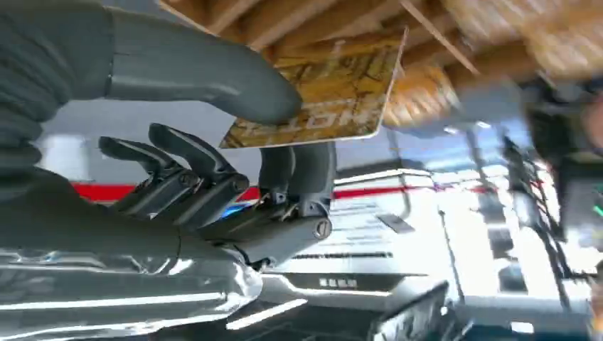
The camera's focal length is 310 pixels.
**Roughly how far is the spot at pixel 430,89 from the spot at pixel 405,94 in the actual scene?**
1.4 cm

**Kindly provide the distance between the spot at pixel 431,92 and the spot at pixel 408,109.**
1.5 cm

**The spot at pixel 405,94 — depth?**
18.5 cm

